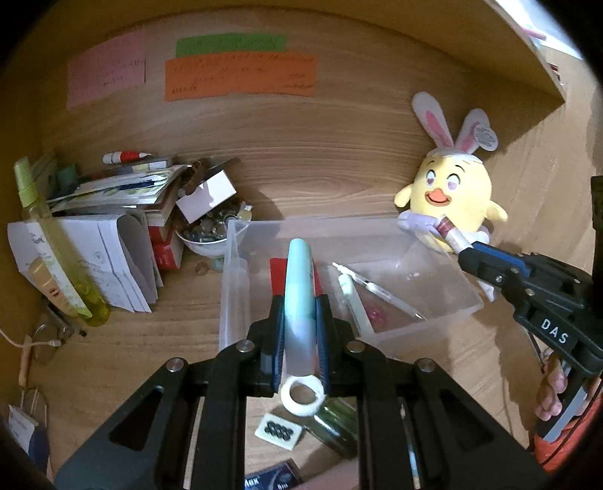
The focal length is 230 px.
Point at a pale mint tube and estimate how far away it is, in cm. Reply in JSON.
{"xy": [300, 302], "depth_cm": 11.2}
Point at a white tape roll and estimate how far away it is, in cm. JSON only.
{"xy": [298, 409], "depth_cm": 15.6}
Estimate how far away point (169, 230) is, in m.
0.261
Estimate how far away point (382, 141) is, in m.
0.350
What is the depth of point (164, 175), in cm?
20.6
